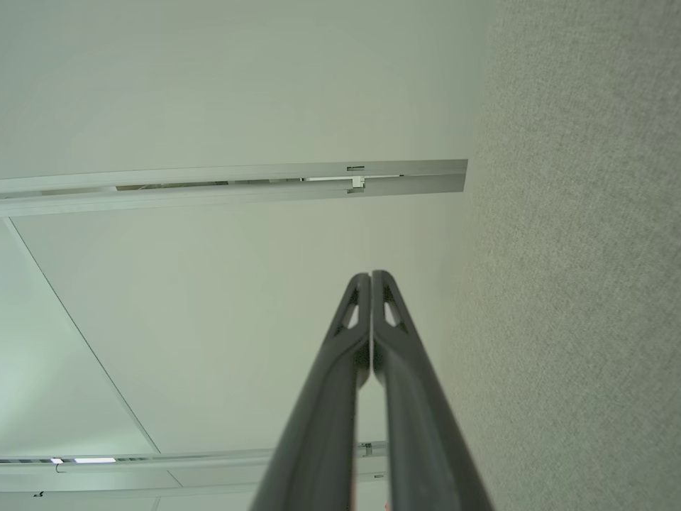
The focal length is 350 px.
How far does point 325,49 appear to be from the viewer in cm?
58.7

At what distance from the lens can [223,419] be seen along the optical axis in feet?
3.82

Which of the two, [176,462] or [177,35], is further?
[176,462]

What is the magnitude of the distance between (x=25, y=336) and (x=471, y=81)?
1243 millimetres

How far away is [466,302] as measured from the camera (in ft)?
1.24

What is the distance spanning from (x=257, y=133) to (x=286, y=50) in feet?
0.51

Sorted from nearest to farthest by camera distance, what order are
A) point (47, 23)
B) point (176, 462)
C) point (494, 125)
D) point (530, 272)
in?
point (530, 272) → point (494, 125) → point (47, 23) → point (176, 462)

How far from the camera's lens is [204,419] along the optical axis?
3.820 ft

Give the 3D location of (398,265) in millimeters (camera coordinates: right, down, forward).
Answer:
(141, 25, 842)

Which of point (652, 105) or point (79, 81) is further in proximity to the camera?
point (79, 81)

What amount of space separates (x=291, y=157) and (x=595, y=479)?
0.65 m

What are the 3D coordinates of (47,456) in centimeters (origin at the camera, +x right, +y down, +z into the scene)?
(-107.1, 73.5, 129.0)

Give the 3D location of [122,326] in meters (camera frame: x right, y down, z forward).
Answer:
(-0.565, 0.183, 0.934)

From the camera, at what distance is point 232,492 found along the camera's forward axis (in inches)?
51.39

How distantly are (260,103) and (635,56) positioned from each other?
1.958 ft

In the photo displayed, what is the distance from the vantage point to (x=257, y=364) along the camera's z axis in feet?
3.37

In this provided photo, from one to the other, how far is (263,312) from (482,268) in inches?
27.43

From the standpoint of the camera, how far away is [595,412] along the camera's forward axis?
0.18 meters

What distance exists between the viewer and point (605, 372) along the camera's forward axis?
0.556ft

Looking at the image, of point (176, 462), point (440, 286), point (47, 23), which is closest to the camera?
point (47, 23)

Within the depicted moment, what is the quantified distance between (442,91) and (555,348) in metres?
0.54

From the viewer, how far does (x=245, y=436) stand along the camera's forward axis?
1.22 m

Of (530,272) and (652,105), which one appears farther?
(530,272)
